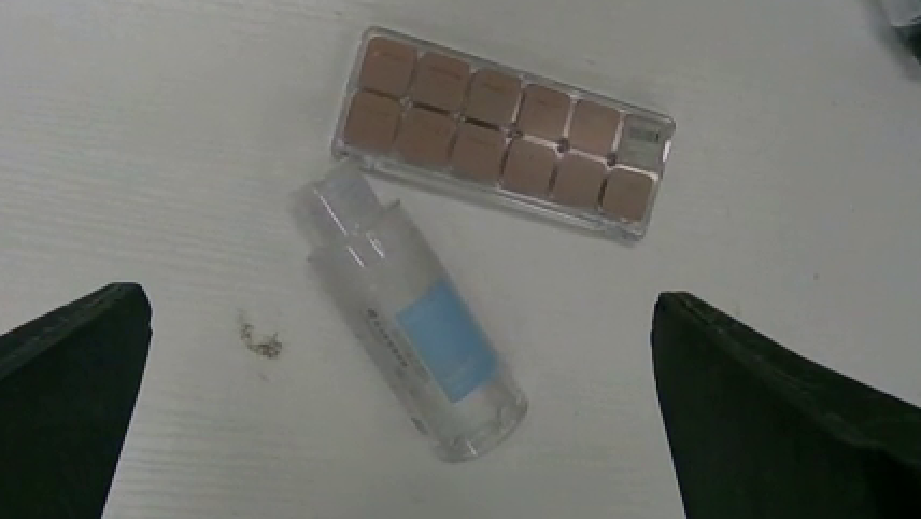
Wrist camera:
[INFO] the brown palette depth from viewpoint: 0.31 m.
[INFO] the brown palette major axis length: 0.13 m.
[INFO] gripper opening for the brown palette: 0.05 m.
